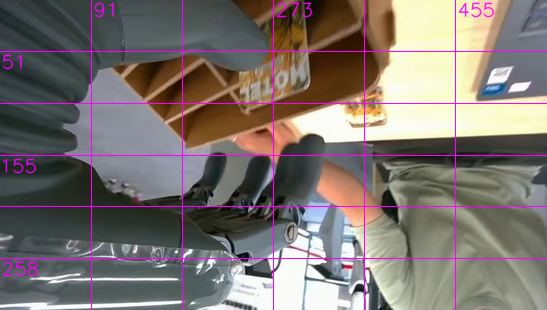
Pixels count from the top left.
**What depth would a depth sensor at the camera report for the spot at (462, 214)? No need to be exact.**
0.62 m

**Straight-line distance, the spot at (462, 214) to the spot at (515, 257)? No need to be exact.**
0.11 m

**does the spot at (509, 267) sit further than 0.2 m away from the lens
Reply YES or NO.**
YES

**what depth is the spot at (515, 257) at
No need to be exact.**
0.55 m

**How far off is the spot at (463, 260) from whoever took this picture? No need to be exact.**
0.58 m

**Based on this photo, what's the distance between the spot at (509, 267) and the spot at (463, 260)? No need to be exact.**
0.07 m

